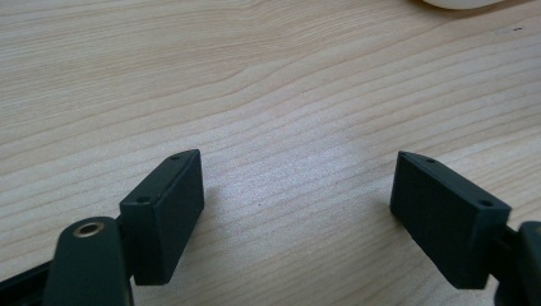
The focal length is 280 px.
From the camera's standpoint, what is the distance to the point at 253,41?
149mm

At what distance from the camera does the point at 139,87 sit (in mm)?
134

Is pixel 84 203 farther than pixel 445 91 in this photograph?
No

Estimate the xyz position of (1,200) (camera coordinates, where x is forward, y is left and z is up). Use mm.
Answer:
(108, 105, -19)

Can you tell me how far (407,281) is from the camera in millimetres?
94

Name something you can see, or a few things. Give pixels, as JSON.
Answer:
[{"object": "white bin", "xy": [459, 3]}]

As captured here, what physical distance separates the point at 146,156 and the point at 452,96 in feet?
0.47

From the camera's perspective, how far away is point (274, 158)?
116 millimetres

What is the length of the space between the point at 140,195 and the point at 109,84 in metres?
0.10

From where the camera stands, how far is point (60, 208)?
0.348 ft

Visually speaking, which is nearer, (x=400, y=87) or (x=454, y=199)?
(x=454, y=199)

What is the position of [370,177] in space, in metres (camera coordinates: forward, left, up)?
(0.112, -0.040, -0.010)

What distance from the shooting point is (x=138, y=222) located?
0.204ft

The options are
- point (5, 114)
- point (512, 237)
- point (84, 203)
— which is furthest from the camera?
point (5, 114)

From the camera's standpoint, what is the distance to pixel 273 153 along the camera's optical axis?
117mm

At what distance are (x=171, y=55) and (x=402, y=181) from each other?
12.4cm

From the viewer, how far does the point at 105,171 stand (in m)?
0.11

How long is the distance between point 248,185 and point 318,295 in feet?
0.15
